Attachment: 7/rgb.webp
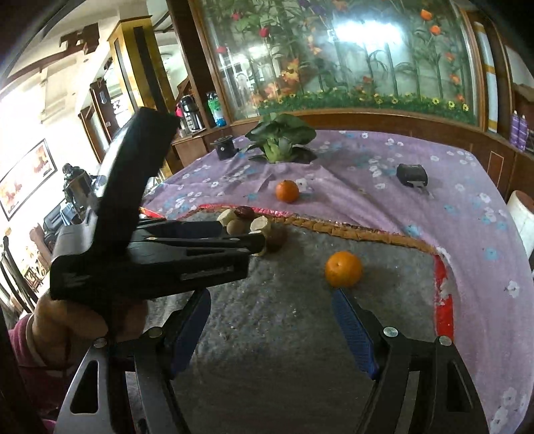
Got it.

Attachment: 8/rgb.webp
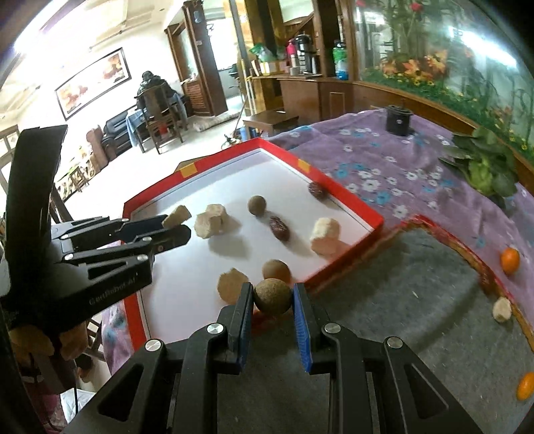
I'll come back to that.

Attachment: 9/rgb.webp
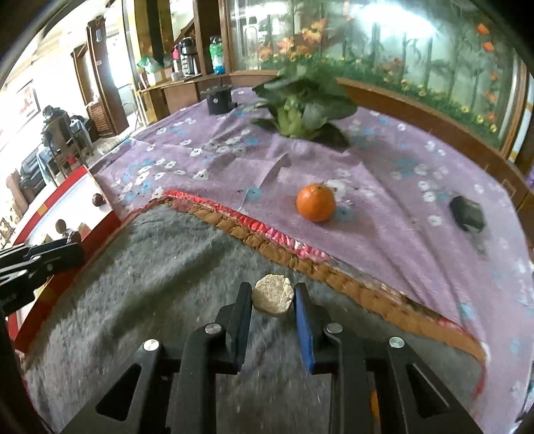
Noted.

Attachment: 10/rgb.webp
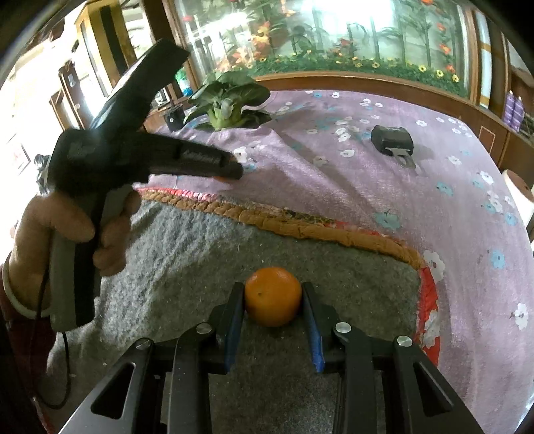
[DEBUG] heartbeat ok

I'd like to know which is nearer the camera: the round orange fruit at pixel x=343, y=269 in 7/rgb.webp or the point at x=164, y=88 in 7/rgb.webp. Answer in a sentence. Looking at the round orange fruit at pixel x=343, y=269 in 7/rgb.webp and the point at x=164, y=88 in 7/rgb.webp, what sits nearer the lens is the round orange fruit at pixel x=343, y=269 in 7/rgb.webp.
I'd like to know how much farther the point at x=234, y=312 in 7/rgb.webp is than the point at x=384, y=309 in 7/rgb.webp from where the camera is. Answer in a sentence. Relative to the point at x=384, y=309 in 7/rgb.webp, the point at x=234, y=312 in 7/rgb.webp is further back by 38 mm.
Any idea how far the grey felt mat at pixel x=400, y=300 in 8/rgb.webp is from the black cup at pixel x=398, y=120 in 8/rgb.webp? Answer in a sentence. distance from the grey felt mat at pixel x=400, y=300 in 8/rgb.webp to the black cup at pixel x=398, y=120 in 8/rgb.webp is roughly 404 mm
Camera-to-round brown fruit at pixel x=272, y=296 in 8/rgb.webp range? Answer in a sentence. The distance between the lens and the round brown fruit at pixel x=272, y=296 in 8/rgb.webp is 109 mm.
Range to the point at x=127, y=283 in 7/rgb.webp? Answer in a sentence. The point at x=127, y=283 in 7/rgb.webp lies at roughly 81 mm from the camera.
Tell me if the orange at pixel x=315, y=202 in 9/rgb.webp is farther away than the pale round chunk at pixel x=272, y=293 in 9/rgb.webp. Yep.
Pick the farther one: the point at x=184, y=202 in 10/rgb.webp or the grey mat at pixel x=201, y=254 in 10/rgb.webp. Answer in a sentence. Measured from the camera, the farther of the point at x=184, y=202 in 10/rgb.webp and the grey mat at pixel x=201, y=254 in 10/rgb.webp is the point at x=184, y=202 in 10/rgb.webp.
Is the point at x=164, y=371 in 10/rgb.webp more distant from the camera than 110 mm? Nope.
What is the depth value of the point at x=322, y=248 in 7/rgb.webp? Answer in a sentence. The point at x=322, y=248 in 7/rgb.webp lies at roughly 219 mm from the camera.
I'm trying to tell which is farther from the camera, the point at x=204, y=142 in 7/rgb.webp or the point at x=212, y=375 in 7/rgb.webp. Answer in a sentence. Of the point at x=204, y=142 in 7/rgb.webp and the point at x=212, y=375 in 7/rgb.webp, the one with the larger depth is the point at x=204, y=142 in 7/rgb.webp.
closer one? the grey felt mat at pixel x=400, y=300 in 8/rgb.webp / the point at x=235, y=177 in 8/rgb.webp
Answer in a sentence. Looking at the grey felt mat at pixel x=400, y=300 in 8/rgb.webp and the point at x=235, y=177 in 8/rgb.webp, what sits nearer the lens is the grey felt mat at pixel x=400, y=300 in 8/rgb.webp.
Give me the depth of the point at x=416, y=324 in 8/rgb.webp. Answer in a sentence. The distance from the camera to the point at x=416, y=324 in 8/rgb.webp is 131 mm.
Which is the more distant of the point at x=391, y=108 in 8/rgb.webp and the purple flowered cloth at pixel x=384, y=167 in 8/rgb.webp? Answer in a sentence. From the camera's viewpoint, the farther of the point at x=391, y=108 in 8/rgb.webp and the purple flowered cloth at pixel x=384, y=167 in 8/rgb.webp is the point at x=391, y=108 in 8/rgb.webp.
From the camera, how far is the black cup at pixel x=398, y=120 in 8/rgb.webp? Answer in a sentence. The camera is separated from the black cup at pixel x=398, y=120 in 8/rgb.webp by 334 mm.
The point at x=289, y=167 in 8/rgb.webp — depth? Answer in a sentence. The camera sees the point at x=289, y=167 in 8/rgb.webp at a depth of 295 mm.
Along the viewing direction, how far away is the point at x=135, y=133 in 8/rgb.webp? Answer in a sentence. Measured from the camera, the point at x=135, y=133 in 8/rgb.webp is 2546 mm away.
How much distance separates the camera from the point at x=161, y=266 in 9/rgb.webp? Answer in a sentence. From the look of it, the point at x=161, y=266 in 9/rgb.webp is 157 mm from the camera.
